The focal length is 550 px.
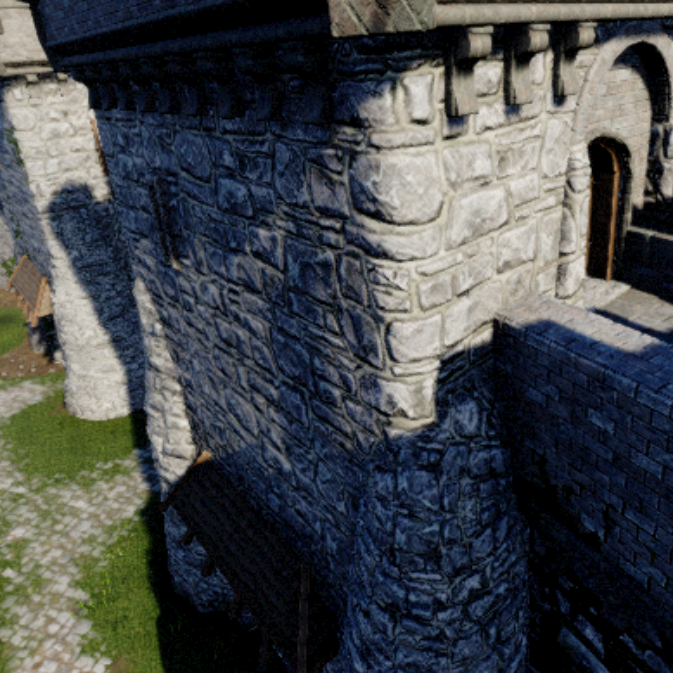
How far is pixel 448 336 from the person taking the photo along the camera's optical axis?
6631 mm

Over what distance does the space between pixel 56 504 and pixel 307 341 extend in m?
16.8

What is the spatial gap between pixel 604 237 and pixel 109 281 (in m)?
20.0

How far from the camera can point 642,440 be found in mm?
5575

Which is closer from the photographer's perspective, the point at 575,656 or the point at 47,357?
the point at 575,656

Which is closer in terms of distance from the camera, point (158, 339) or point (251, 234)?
point (251, 234)

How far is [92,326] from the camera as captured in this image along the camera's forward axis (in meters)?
23.6

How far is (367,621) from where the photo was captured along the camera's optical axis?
866 cm

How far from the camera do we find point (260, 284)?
8534mm

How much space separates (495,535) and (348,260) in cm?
418

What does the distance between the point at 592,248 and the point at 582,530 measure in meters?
5.17

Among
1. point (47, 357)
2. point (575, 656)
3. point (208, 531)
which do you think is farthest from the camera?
point (47, 357)

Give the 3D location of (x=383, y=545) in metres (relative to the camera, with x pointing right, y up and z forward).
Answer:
(0.65, -2.69, 7.70)

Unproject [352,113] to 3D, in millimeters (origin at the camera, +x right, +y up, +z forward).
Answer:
(165, 2298, 5421)

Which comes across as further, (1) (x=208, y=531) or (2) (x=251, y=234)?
(1) (x=208, y=531)

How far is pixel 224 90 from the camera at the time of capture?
23.2ft

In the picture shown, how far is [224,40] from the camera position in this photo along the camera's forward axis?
6.05 metres

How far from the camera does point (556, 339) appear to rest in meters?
6.30

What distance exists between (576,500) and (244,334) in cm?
569

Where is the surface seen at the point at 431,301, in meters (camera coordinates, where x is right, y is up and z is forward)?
(1.10, 0.42, 6.23)

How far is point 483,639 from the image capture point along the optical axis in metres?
8.09

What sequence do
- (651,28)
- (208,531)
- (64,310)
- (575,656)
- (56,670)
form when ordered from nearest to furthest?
1. (651,28)
2. (575,656)
3. (208,531)
4. (56,670)
5. (64,310)

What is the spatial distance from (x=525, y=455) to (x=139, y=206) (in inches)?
358
